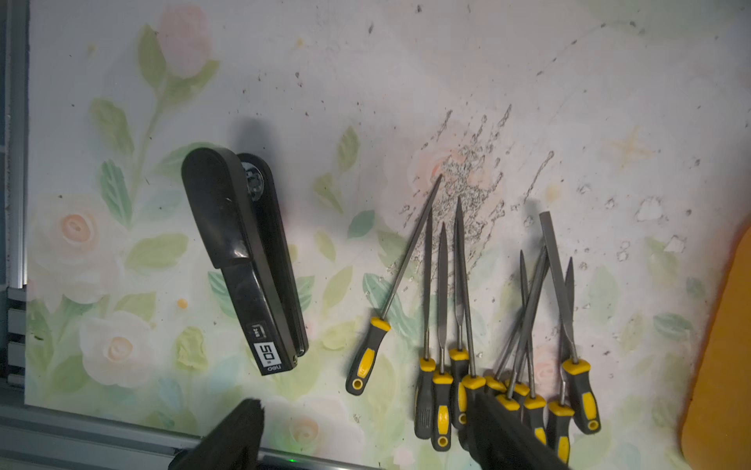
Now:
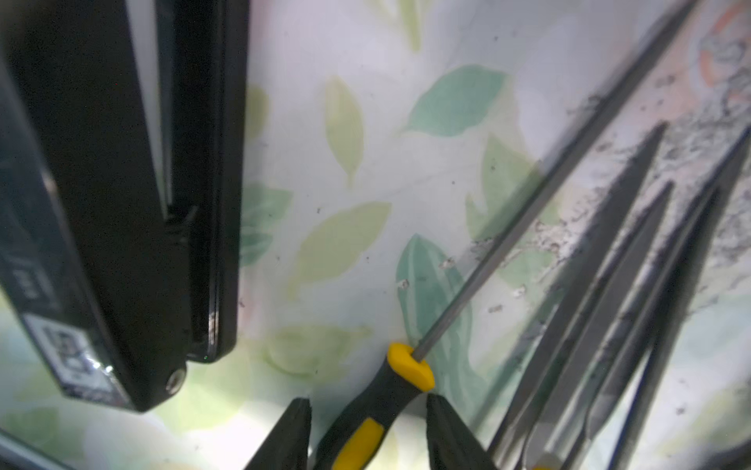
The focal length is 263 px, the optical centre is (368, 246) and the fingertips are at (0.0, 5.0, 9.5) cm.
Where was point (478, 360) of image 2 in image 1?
[408, 311]
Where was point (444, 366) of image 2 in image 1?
[396, 319]
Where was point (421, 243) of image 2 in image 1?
[368, 275]
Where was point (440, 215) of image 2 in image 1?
[371, 262]
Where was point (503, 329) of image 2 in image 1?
[412, 295]
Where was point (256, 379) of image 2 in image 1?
[321, 358]
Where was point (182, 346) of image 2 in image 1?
[294, 347]
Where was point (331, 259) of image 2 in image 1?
[336, 294]
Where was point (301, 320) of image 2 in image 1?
[332, 324]
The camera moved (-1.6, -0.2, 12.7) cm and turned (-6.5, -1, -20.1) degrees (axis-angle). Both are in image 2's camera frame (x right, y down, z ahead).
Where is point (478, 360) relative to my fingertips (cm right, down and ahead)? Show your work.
Same point in image 1: (408, 311)
Lens distortion: small
Corrected for the turn = (408, 311) rotated by (6.5, 1, 20.1) degrees = (392, 291)
Parallax in x = 392 − 478 = -86 px
Pixels from centre = 392 − 368 = 24 px
Depth = (focal length × move right − pixels from centre × move ahead) / parallax = (263 × (-1.6) − 24 × 12.7) / (-86) = (-420.8 − 304.8) / (-86) = -725.6 / (-86) = 8.4 cm
Right of the camera ≈ 3.5 cm
Down from the camera ≈ 3.4 cm
Offset = (right, down, depth) − fingertips = (3.5, 3.4, 8.4) − (0.0, 5.0, 9.5) = (3.5, -1.6, -1.1) cm
Between the fingers? no
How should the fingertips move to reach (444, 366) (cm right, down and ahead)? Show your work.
Same point in image 1: (396, 319)
Lens distortion: small
Corrected for the turn = (396, 319) rotated by (6.5, 1, 20.1) degrees = (379, 294)
Parallax in y = 294 − 366 = -72 px
Pixels from centre = 294 − 246 = 48 px
Depth = (focal length × move down − pixels from centre × move ahead) / parallax = (263 × (-0.2) − 48 × 12.7) / (-72) = (-52.6 − 609.6) / (-72) = -662.2 / (-72) = 9.2 cm
Right of the camera ≈ 2.7 cm
Down from the camera ≈ 3.9 cm
Offset = (right, down, depth) − fingertips = (2.7, 3.9, 9.2) − (0.0, 5.0, 9.5) = (2.7, -1.1, -0.3) cm
Between the fingers? maybe
